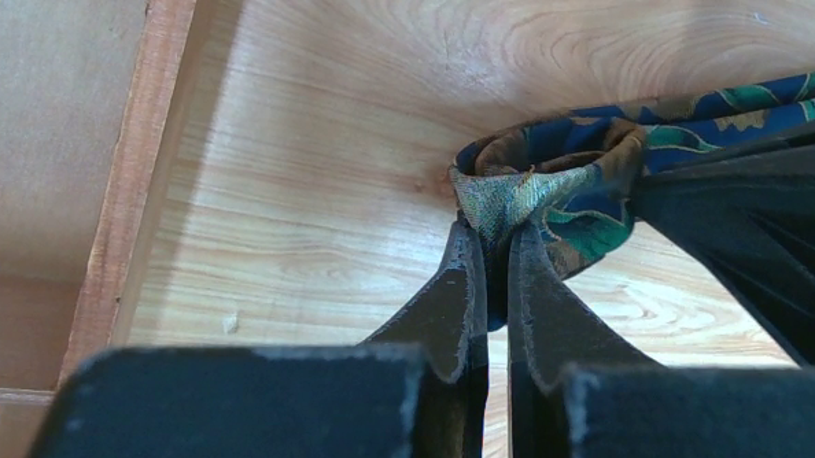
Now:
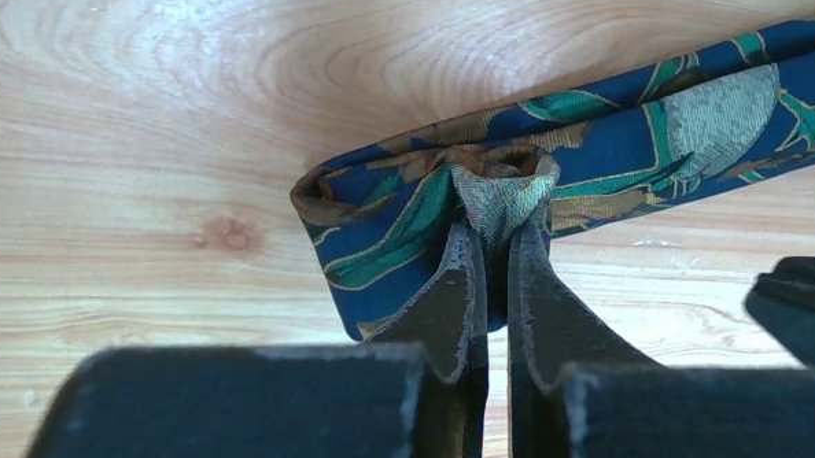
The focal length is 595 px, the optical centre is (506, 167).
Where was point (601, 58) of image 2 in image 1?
[736, 72]
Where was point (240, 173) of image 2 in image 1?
[468, 127]
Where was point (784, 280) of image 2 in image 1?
moved
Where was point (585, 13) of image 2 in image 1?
[732, 35]
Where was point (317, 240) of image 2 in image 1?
hidden
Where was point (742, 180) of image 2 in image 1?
out of view
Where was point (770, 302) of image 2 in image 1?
moved
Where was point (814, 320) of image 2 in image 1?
moved
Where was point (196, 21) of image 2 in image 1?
out of view
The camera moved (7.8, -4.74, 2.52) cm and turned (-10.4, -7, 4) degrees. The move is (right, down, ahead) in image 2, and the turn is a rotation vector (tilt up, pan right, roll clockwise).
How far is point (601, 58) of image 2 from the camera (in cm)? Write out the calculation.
Same point in image 1: (736, 72)
Lens distortion: small
Corrected for the turn = (736, 72) rotated by (10.4, 7, -4) degrees = (827, -73)
Shift in x = 827 − 601 = 226 px
Pixels from centre = 827 − 506 = 321 px
Depth = (focal length × move right − pixels from centre × move ahead) / shift = (595 × 7.8 − 321 × 2.52) / 226 = (4641 − 808.92) / 226 = 3832.08 / 226 = 17.0 cm
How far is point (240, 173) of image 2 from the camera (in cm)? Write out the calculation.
Same point in image 1: (468, 127)
Lens distortion: small
Corrected for the turn = (468, 127) rotated by (10.4, 7, -4) degrees = (534, 16)
Shift in x = 534 − 240 = 294 px
Pixels from centre = 534 − 506 = 28 px
Depth = (focal length × move right − pixels from centre × move ahead) / shift = (595 × 7.8 − 28 × 2.52) / 294 = (4641 − 70.56) / 294 = 4570.44 / 294 = 15.5 cm
